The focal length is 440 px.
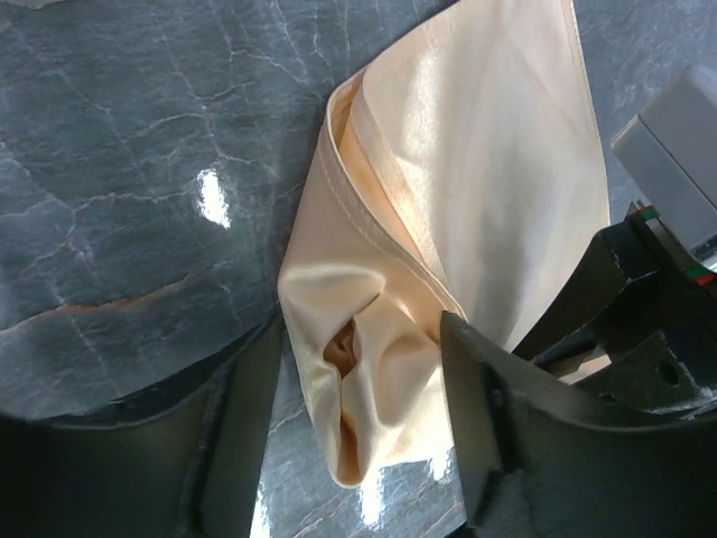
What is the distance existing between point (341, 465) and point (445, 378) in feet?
0.17

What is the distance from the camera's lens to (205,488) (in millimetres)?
77

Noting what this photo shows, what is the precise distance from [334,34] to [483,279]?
0.13 meters

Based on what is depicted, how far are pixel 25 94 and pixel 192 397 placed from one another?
81 millimetres

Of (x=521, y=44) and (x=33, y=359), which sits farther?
(x=521, y=44)

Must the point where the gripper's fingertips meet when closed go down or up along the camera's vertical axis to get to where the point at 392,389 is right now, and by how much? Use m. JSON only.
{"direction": "down", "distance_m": 0.023}

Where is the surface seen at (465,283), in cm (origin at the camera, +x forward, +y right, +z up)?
(20.9, 4.8, -0.6)

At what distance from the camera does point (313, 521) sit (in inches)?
7.36

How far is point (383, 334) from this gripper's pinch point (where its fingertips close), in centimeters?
1.0

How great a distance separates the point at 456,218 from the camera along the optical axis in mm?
195

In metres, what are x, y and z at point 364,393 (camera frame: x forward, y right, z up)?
(0.149, 0.000, -0.042)

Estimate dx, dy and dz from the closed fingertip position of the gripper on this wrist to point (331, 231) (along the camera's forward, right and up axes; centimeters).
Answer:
(-0.3, -1.0, 3.2)

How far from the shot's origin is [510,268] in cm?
22.8

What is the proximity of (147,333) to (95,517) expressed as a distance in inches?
3.28

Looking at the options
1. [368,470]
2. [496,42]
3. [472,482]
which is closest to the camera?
[472,482]

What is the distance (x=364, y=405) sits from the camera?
0.15m

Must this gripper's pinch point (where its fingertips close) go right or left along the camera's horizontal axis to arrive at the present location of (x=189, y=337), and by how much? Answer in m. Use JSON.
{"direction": "left", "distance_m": 0.053}

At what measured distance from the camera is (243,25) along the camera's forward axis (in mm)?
124

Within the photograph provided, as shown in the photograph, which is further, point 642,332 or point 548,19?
point 548,19

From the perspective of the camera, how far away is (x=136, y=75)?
0.366ft

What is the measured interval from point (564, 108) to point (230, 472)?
0.737ft

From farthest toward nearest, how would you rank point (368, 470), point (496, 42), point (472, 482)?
point (496, 42), point (368, 470), point (472, 482)

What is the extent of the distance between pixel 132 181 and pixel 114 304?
0.03m

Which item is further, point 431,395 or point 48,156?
point 431,395

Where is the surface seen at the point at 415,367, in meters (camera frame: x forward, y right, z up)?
(0.156, 0.018, -0.034)

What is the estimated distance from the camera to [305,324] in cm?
14.7

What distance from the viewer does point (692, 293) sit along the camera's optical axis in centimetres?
12.8
